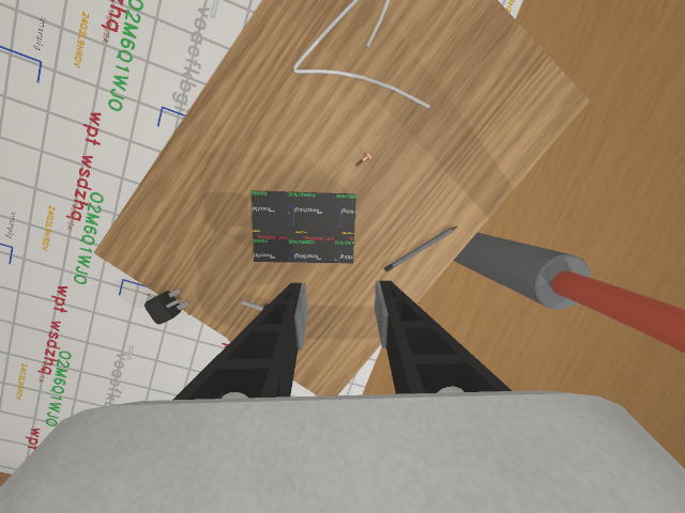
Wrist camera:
Question: If I'm looking through this camera, how far away is the box at pixel (303,227)?
Answer: 0.372 m

Question: camera to the pencil at pixel (420,249) distance pls
Answer: 0.440 m

Question: Estimate the distance that separates the point at (344,5) and the point at (45,299).
Answer: 0.581 m

Question: From the camera's point of view, which is nearer: the point at (485,284) or the plug at pixel (164,307)?
Answer: the plug at pixel (164,307)

